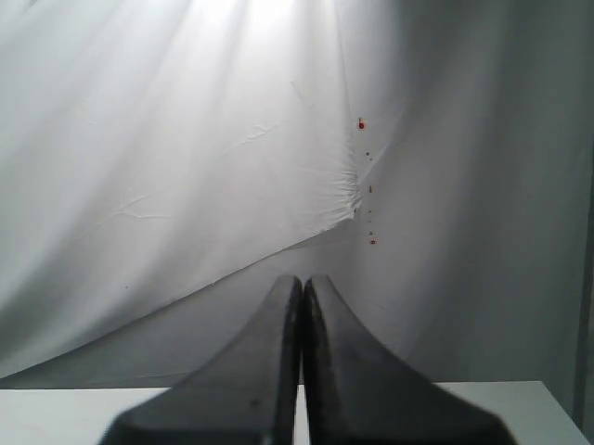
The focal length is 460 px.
Distance (pixel x=509, y=209, the grey backdrop cloth located at x=185, y=140) - 697 mm
depth reading for pixel x=115, y=266 - 948 mm
pixel x=15, y=154 depth value - 891 mm
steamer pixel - not in the image
